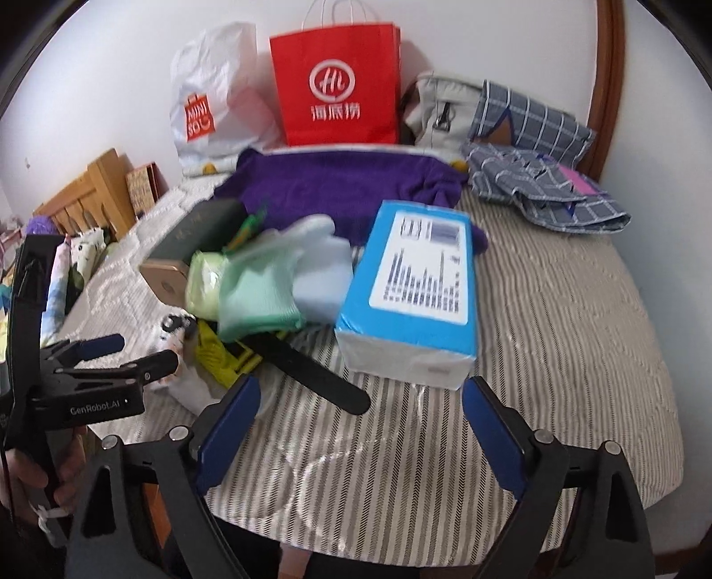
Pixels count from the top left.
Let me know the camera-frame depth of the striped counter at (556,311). 237 millimetres
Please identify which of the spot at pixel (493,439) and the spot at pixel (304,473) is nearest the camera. The spot at pixel (493,439)
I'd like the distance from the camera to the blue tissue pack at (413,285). 183 millimetres
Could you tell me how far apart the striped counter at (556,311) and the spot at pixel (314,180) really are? 390 millimetres
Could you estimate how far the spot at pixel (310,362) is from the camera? 209 millimetres
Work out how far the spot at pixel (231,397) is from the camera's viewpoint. 86 millimetres
